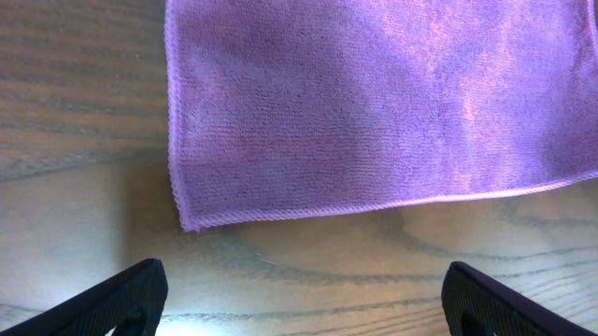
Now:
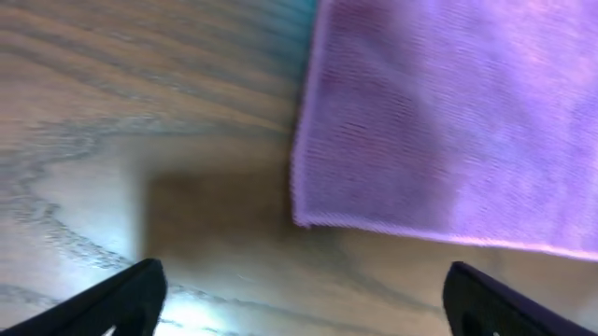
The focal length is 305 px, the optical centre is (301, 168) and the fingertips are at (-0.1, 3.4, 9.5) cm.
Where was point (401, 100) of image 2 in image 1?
[265, 94]
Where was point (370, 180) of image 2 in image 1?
[255, 174]
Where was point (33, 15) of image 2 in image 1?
out of view
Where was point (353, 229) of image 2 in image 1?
[248, 222]
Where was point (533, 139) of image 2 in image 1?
[403, 103]
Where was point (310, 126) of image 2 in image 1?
[179, 137]
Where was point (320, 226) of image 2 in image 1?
[211, 227]
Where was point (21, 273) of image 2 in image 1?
out of view
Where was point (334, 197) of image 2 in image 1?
[221, 197]
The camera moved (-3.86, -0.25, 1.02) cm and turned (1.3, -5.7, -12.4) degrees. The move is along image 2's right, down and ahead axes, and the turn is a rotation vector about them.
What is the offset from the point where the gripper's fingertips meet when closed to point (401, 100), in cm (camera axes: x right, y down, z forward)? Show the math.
Match in image 1: (265, 94)
Lens distortion: small
Without the rotation = (265, 94) rotated by (-1.3, 5.7, 12.4) degrees = (311, 99)
Shift in x = 311 - 401 = -90 px
Pixels from centre = 311 - 301 = 10 px
Depth = (focal length · move right - pixels from centre · move ahead) / shift = (305 · (-3.86) - 10 · 1.02) / (-90) = (-1177.3 - 10.2) / (-90) = -1187.5 / (-90) = 13.2 cm
Right of the camera = (x - centre x) · depth / focal length = (401 - 301) · 13.2 / 305 = 4.3 cm
Down from the camera = (y - centre y) · depth / focal length = (100 - 168) · 13.2 / 305 = -2.9 cm
From the fingertips = (right, down, depth) - fingertips = (4.3, -2.9, 13.2) - (-0.1, 3.4, 9.5) = (4.4, -6.3, 3.7) cm
Between the fingers? no
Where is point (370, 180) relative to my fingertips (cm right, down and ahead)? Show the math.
Match in image 1: (255, 174)
Lens distortion: small
Without the rotation = (255, 174) rotated by (-1.3, 5.7, 12.4) degrees = (284, 174)
Shift in x = 284 - 370 = -86 px
Pixels from centre = 284 - 301 = -17 px
Depth = (focal length · move right - pixels from centre · move ahead) / shift = (305 · (-3.86) - (-17) · 1.02) / (-86) = (-1177.3 - (-17.34)) / (-86) = -1159.96 / (-86) = 13.5 cm
Right of the camera = (x - centre x) · depth / focal length = (370 - 301) · 13.5 / 305 = 3.1 cm
Down from the camera = (y - centre y) · depth / focal length = (180 - 168) · 13.5 / 305 = 0.5 cm
From the fingertips = (right, down, depth) - fingertips = (3.1, 0.5, 13.5) - (-0.1, 3.4, 9.5) = (3.2, -2.9, 4.0) cm
Between the fingers? no
